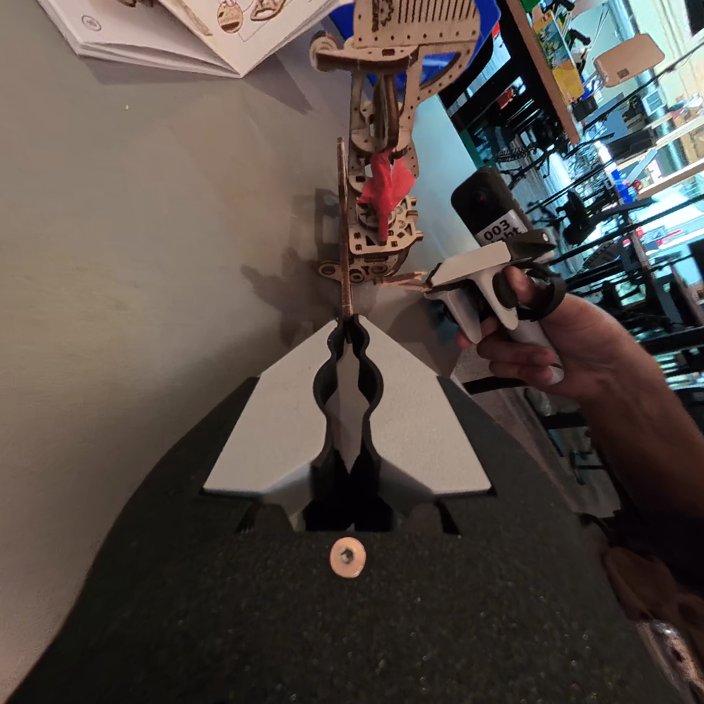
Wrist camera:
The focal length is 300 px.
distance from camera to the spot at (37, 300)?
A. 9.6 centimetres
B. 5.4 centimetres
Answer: A.
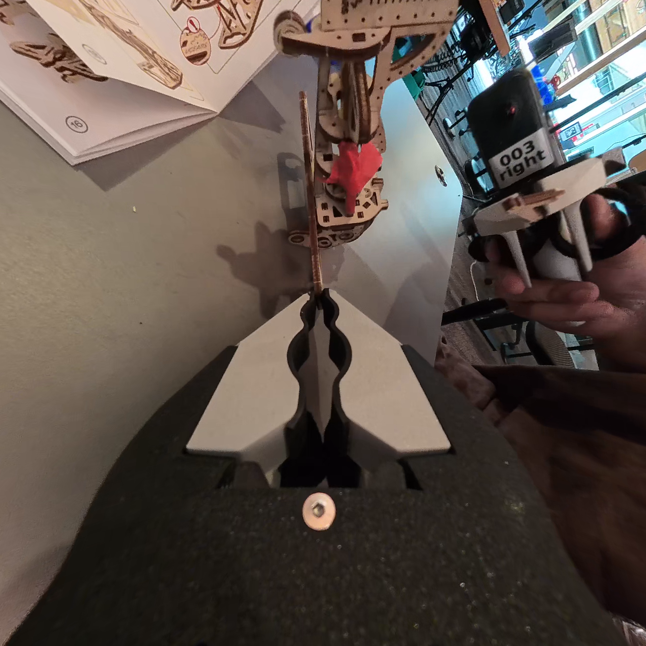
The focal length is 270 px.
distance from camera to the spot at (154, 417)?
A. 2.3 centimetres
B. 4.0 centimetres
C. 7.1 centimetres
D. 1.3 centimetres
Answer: C.
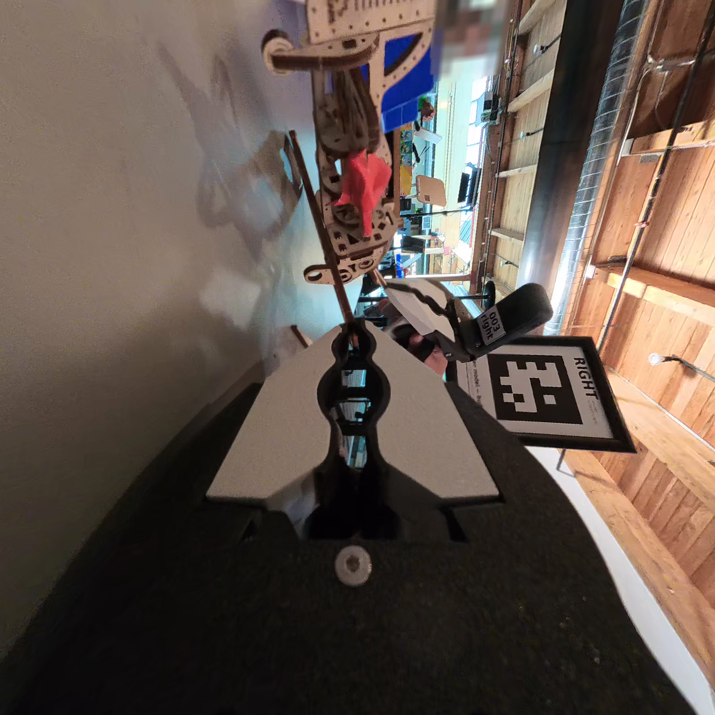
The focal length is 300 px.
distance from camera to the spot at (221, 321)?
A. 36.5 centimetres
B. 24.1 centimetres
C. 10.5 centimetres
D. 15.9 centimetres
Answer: C.
